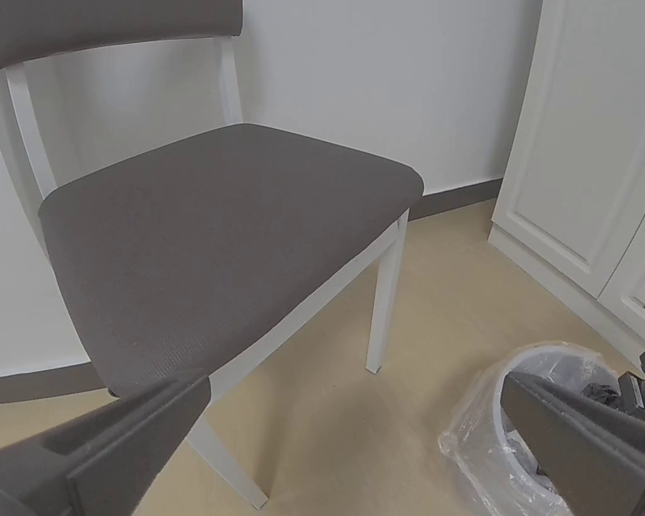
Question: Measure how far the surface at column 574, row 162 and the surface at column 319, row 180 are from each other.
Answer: About 66.8 cm, straight-line.

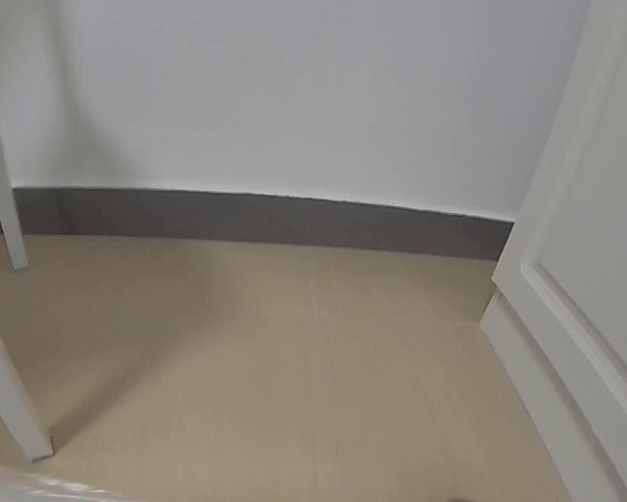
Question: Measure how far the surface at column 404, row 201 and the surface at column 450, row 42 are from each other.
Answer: About 28.0 cm, straight-line.

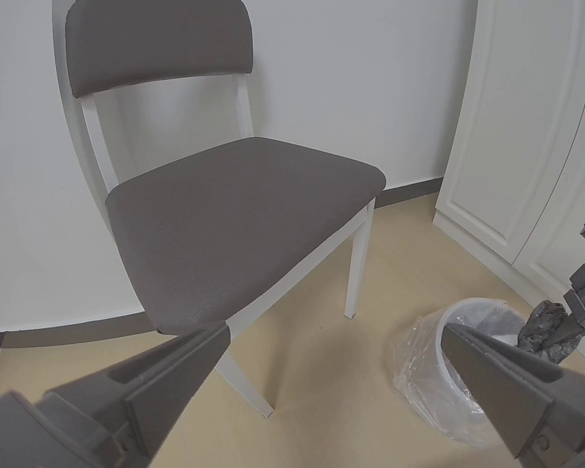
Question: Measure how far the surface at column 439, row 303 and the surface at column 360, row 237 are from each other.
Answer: About 42.3 cm, straight-line.

